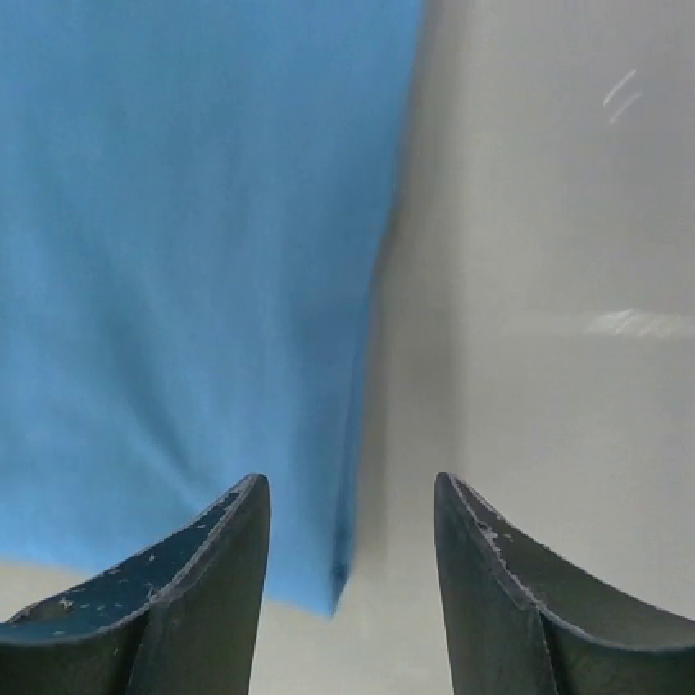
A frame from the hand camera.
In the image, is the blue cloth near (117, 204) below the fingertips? no
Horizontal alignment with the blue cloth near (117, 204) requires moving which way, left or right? left
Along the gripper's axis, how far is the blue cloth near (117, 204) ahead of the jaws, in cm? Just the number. 7
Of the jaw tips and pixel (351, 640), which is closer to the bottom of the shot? pixel (351, 640)
